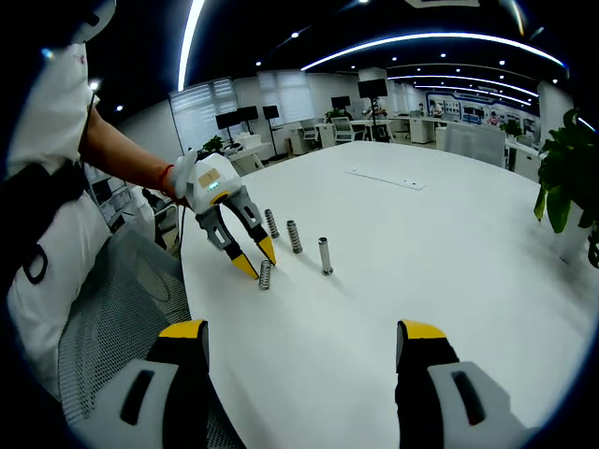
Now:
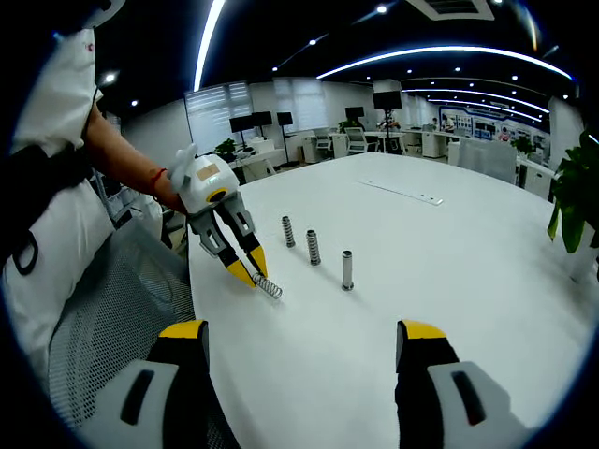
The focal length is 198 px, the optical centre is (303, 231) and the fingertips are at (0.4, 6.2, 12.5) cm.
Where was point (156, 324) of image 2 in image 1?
[155, 323]
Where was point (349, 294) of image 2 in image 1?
[332, 281]
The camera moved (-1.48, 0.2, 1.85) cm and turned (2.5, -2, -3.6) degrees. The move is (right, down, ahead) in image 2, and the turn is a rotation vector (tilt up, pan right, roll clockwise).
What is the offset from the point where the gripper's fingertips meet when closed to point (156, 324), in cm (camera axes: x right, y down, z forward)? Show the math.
In image 1: (155, 323)
Lens distortion: too large to triangulate
Depth: about 20.8 cm
Right of the camera: about -21.7 cm
Down from the camera: about 13.7 cm
Offset = (right, down, depth) - fingertips = (-21.7, 13.7, 20.8) - (0.4, 6.2, 12.5) = (-22.1, 7.5, 8.3) cm
If I closed now, would that point be between the fingertips? no
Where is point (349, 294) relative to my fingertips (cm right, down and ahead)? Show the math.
In image 1: (332, 281)
Lens distortion: too large to triangulate
Depth: about 25.2 cm
Right of the camera: about 6.2 cm
Down from the camera: about 8.4 cm
Offset = (right, down, depth) - fingertips = (6.2, 8.4, 25.2) - (0.4, 6.2, 12.5) = (5.8, 2.2, 12.7) cm
If I closed now, would that point be between the fingertips? no
